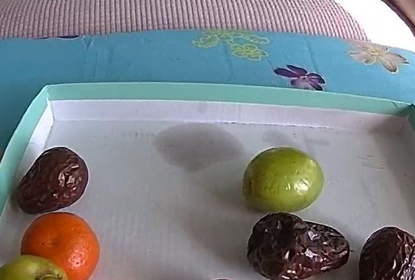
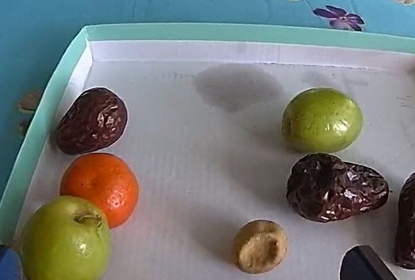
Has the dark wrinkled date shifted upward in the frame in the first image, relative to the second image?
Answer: no
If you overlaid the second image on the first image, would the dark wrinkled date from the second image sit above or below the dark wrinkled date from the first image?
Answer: above
